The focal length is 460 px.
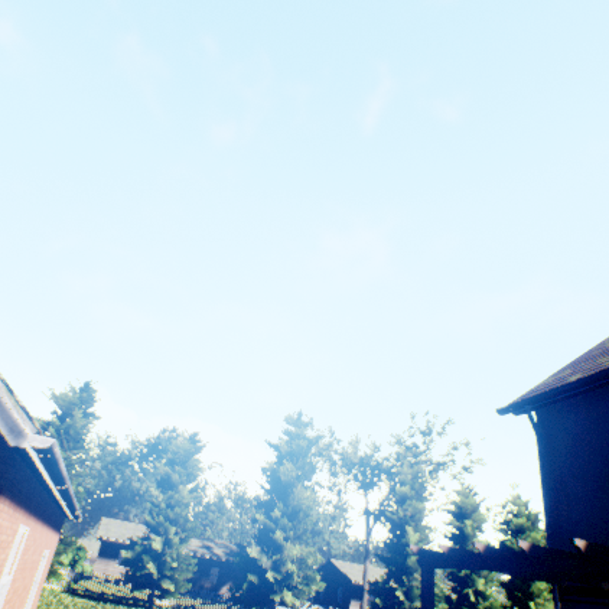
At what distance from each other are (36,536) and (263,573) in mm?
22929

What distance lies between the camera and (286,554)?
27.7m

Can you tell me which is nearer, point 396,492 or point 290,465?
point 290,465

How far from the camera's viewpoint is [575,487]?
370 inches

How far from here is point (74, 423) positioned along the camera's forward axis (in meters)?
26.2

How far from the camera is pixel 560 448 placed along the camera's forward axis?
395 inches

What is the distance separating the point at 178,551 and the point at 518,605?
2721 cm

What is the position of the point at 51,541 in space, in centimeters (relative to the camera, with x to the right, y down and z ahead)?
(-663, 623, 1081)

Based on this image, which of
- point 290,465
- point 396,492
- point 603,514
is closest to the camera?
point 603,514

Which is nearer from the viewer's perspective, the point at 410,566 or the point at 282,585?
the point at 282,585

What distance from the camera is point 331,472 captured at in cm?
5307

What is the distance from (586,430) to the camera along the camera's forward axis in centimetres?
966

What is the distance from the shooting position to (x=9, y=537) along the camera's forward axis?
570 centimetres

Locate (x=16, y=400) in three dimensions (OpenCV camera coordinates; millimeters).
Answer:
(-3204, 1083, 4750)

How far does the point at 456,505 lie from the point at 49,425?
3114 cm

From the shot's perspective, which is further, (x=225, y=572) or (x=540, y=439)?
(x=225, y=572)

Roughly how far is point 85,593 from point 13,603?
23.7 m

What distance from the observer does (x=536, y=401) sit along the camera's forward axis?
10630mm

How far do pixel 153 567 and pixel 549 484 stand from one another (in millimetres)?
22384

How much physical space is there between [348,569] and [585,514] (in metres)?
52.7

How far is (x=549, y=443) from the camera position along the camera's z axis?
10329mm

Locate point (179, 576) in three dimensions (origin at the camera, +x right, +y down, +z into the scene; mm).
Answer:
(-7198, 15693, 24145)

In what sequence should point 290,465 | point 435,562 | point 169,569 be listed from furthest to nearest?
point 290,465 → point 169,569 → point 435,562
